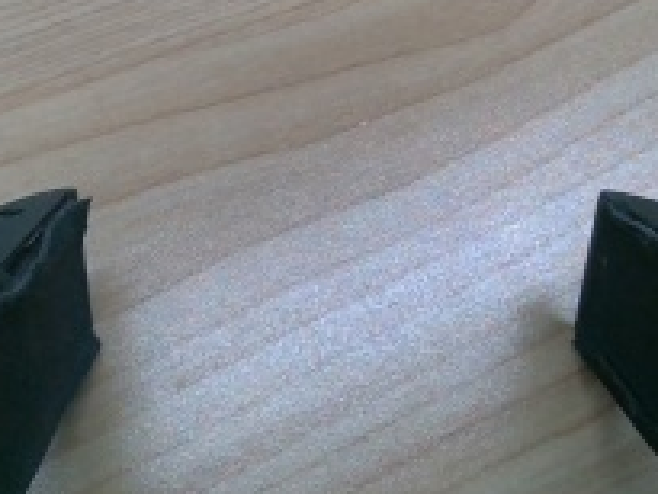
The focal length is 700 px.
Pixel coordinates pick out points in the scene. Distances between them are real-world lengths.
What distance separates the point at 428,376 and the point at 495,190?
3.5 centimetres

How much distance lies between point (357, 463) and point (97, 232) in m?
0.055

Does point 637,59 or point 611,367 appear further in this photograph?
point 637,59

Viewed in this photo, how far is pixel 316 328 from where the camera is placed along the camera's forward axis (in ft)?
0.353

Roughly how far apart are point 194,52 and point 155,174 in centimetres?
2.6

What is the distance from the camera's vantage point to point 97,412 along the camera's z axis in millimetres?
100

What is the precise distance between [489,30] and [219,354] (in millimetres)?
80

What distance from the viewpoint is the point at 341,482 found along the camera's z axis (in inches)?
3.88

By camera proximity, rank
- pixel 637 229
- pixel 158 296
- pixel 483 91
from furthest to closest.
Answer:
1. pixel 483 91
2. pixel 158 296
3. pixel 637 229

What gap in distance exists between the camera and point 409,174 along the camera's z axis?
12.0 centimetres

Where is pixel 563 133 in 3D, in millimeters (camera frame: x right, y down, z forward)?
(41, -20, 125)

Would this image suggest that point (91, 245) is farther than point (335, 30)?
No

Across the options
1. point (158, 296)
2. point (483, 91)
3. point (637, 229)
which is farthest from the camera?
point (483, 91)

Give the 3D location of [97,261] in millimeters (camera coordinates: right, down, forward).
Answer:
(-37, 2, 110)

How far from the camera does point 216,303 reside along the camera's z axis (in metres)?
0.108

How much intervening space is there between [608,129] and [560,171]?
1.3 centimetres

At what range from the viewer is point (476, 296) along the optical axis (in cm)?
11.1

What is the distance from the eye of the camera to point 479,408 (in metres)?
0.104

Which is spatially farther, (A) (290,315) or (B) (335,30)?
(B) (335,30)

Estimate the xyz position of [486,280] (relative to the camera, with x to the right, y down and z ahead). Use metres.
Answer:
(0.025, 0.005, 0.113)

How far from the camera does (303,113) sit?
124 mm

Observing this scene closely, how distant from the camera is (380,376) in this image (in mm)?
105

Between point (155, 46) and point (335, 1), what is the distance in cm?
3.6
